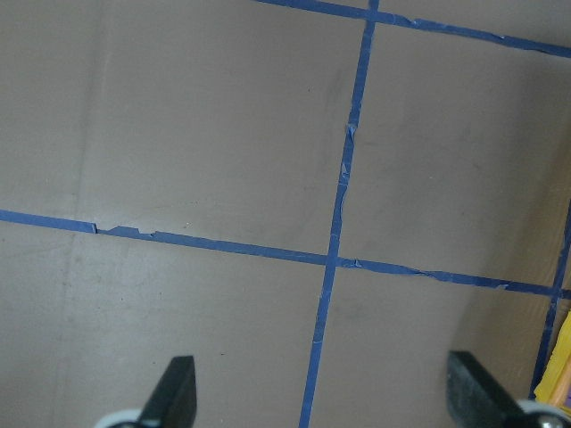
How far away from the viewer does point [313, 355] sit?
41.5 cm

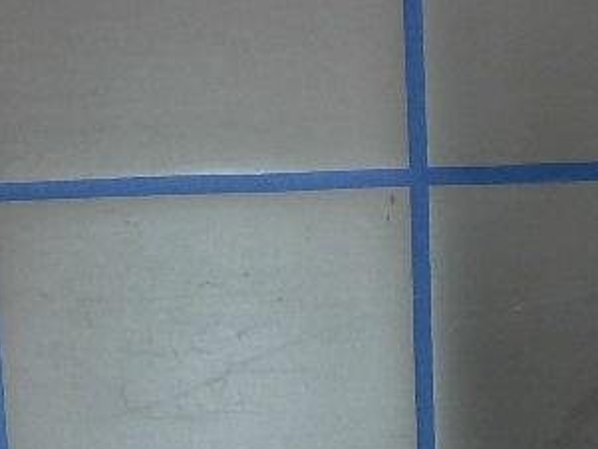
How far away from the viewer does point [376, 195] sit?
49.4 cm

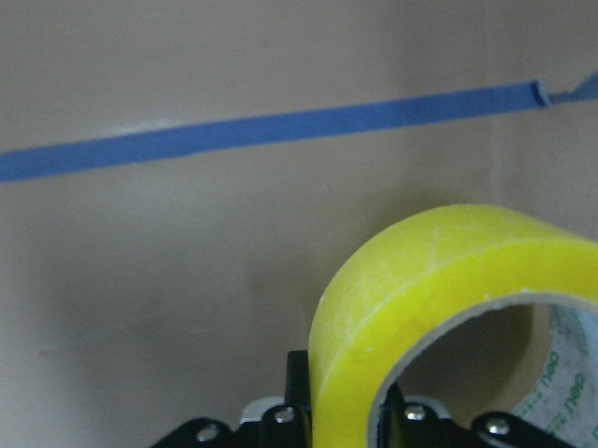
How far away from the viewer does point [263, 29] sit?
15.0 cm

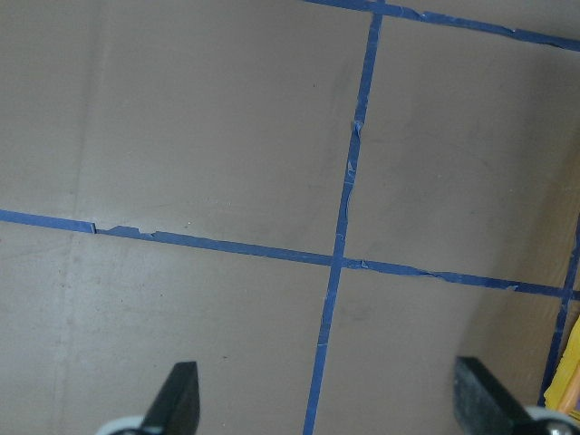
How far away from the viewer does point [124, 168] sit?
38.4 cm

